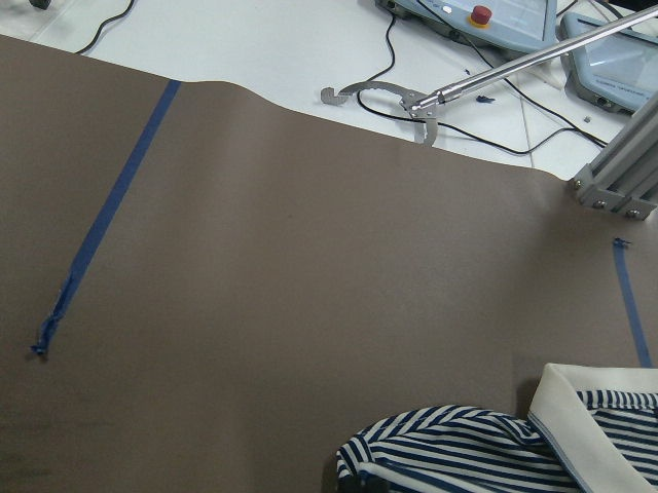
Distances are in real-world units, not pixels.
The straight-line distance between the spot at pixel (x=557, y=292) and the spot at pixel (x=45, y=400) is 35.0 centimeters.
The Euclidean distance from the spot at pixel (x=180, y=419) to the spot at pixel (x=61, y=29) measures 53.1 centimeters.
From the viewpoint of this photo, the spot at pixel (x=557, y=292) is 36.9 centimeters away.
Of the two, the spot at pixel (x=180, y=419) and the spot at pixel (x=61, y=29), the one nearest the camera is the spot at pixel (x=180, y=419).
